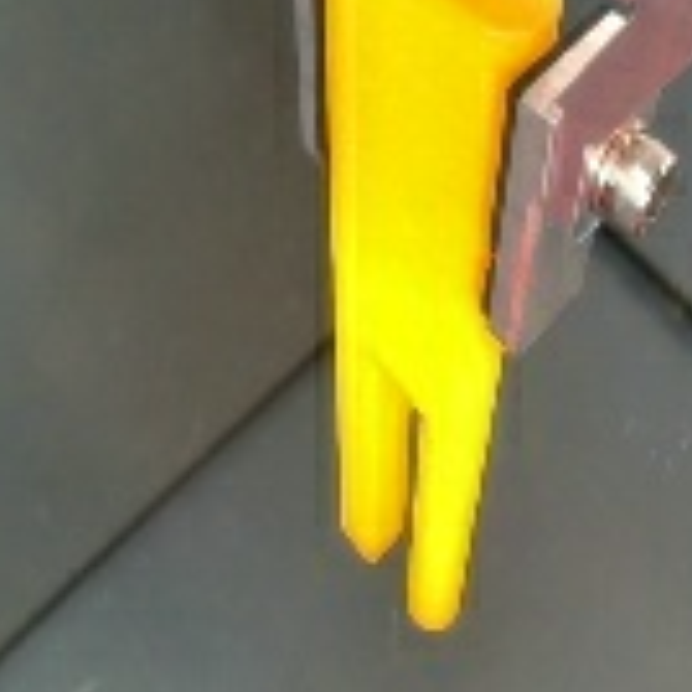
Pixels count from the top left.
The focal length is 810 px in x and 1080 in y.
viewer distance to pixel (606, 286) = 37.7 cm
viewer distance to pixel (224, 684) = 30.0 cm
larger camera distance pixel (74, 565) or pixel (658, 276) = Pixel (658, 276)
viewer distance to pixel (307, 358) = 35.6 cm
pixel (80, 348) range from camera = 30.6 cm
